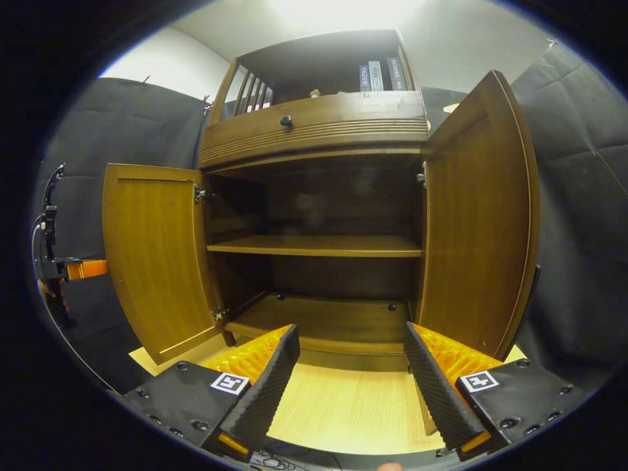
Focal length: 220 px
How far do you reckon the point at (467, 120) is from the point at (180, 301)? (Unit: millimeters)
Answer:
Approximately 648 mm.
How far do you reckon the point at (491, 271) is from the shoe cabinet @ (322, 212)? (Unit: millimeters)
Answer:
Approximately 591 mm.
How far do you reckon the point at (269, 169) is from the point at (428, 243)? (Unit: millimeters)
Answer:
Approximately 421 mm.
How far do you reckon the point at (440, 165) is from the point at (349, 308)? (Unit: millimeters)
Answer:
Approximately 564 mm.
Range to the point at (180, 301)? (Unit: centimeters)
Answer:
Approximately 44 cm.
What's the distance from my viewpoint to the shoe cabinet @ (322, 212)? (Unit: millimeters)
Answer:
Approximately 698 mm.
